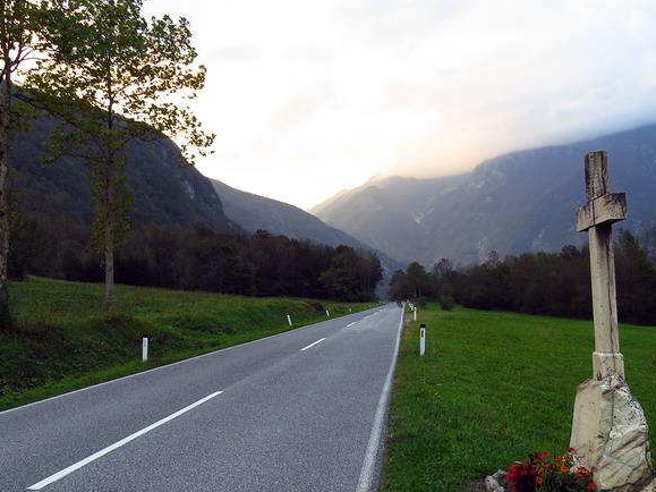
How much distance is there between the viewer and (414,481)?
17.4ft

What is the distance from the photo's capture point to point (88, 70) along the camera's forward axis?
17.5m

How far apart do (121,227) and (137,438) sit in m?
15.7

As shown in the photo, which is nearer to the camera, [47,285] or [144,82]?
[144,82]

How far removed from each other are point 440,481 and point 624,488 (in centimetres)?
178

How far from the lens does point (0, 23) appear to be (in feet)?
45.1

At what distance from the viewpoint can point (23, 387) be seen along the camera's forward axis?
40.2 ft

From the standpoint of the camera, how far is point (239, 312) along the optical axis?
3232 cm

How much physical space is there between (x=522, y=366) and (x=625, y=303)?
5699 centimetres

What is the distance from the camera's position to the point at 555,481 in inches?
176

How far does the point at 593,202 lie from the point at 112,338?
17.0 m

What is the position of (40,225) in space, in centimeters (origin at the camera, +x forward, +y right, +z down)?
(5346, -3061, -214)

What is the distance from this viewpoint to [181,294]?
4536 cm

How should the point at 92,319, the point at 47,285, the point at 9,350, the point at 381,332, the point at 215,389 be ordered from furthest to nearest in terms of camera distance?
the point at 47,285 → the point at 381,332 → the point at 92,319 → the point at 9,350 → the point at 215,389

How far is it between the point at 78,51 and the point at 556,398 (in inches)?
645

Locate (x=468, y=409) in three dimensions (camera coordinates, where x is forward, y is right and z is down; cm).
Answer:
(890, 261, 304)

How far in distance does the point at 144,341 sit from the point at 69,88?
8.24 m

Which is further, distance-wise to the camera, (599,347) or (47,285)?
(47,285)

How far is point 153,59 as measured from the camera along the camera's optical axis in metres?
20.8

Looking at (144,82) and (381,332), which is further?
(381,332)

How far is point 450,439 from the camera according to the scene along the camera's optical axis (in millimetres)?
6731

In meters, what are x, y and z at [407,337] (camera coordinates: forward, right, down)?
(24.43, 4.01, 4.62)

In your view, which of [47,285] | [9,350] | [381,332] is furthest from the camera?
[47,285]
